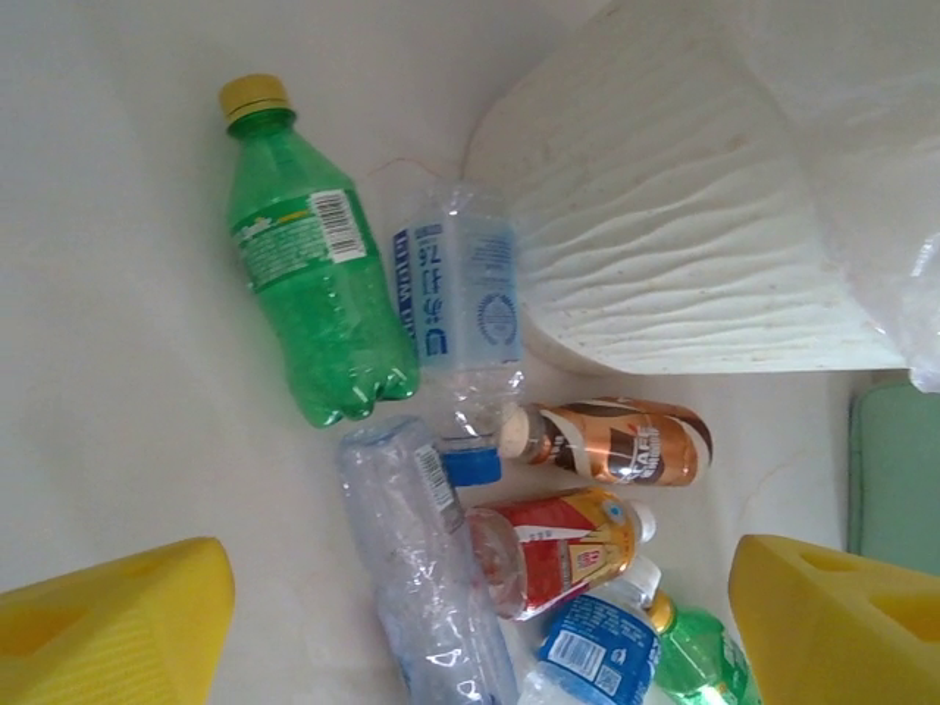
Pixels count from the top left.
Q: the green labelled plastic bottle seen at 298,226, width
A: about 5.6 centimetres
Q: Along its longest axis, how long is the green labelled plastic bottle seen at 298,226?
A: about 15.8 centimetres
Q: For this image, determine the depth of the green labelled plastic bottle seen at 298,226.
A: about 24.2 centimetres
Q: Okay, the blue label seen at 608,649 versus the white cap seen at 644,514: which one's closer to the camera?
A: the blue label
